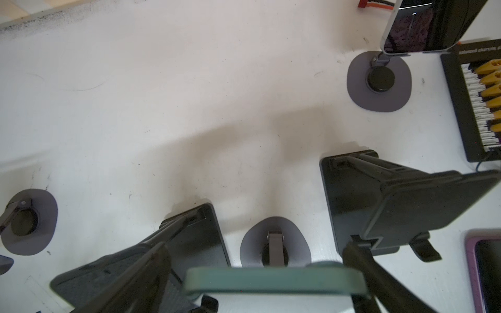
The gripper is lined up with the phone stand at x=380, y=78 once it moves 0.166 m right and 0.063 m up.
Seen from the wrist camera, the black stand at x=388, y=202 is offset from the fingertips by 0.083 m right.
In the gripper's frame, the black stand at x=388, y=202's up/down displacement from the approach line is 0.012 m up.
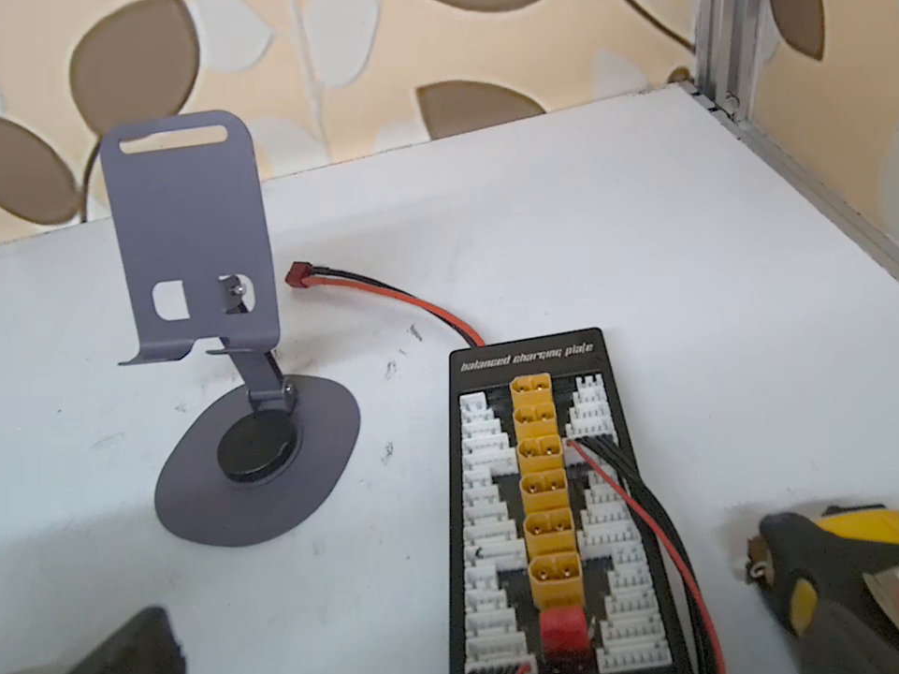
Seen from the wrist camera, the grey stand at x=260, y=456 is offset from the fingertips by 0.093 m left.
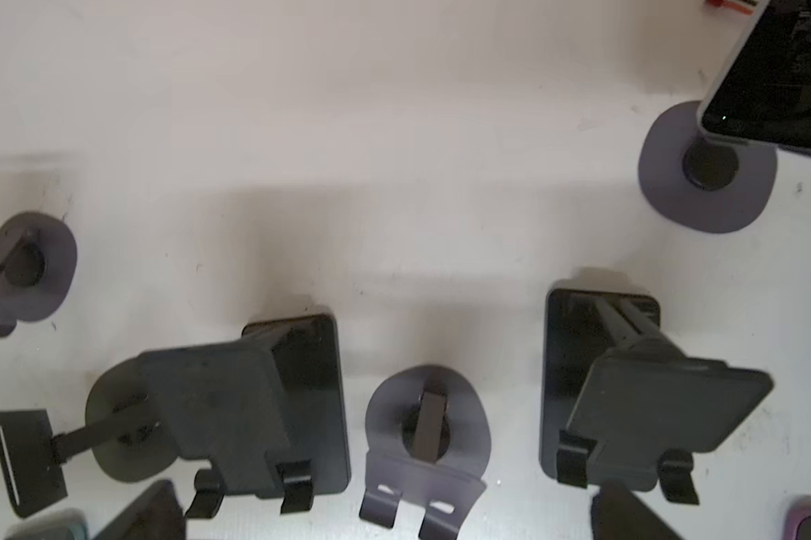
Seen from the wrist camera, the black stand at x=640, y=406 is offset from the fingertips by 0.115 m right.
